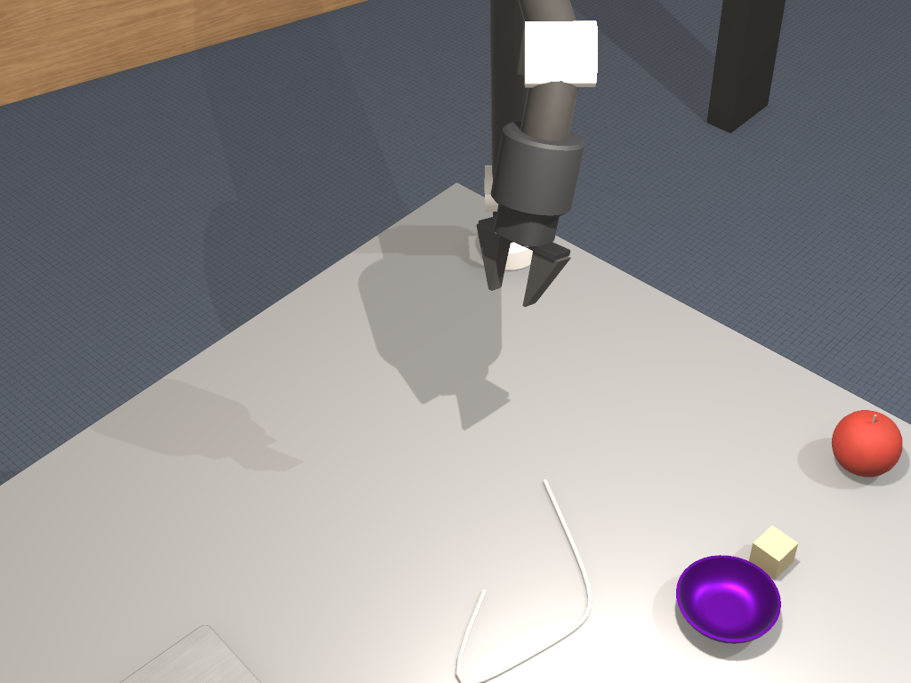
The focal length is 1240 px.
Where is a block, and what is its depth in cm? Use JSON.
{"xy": [773, 551], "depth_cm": 118.7}
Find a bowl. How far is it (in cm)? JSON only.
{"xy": [728, 598], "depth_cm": 118.2}
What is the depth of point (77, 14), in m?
3.15
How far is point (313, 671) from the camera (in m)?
1.14
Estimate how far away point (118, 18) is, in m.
3.21
